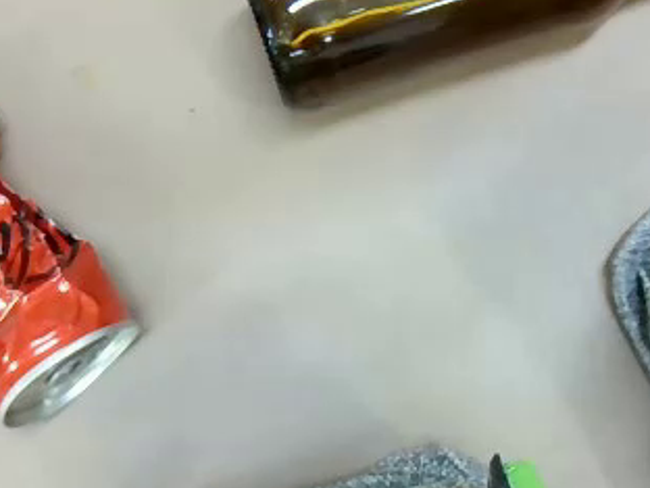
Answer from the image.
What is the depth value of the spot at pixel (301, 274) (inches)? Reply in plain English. Relative to the camera, the spot at pixel (301, 274) sits at a depth of 9.6 in.
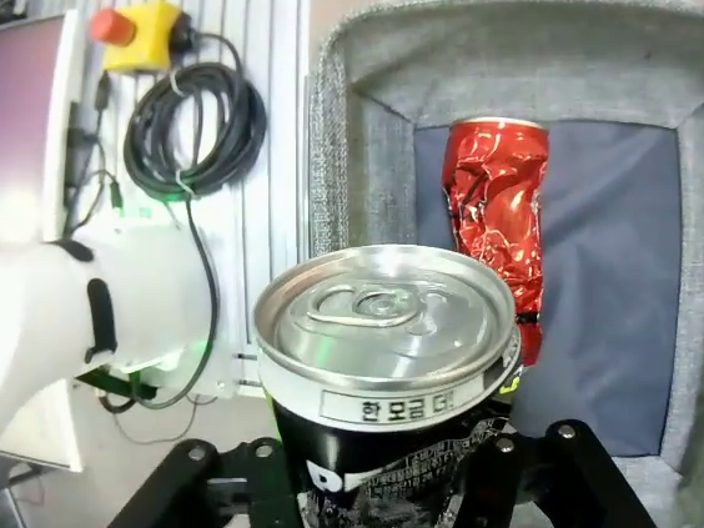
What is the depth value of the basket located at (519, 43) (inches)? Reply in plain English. Relative to the camera, the basket located at (519, 43) sits at a depth of 8.2 in.
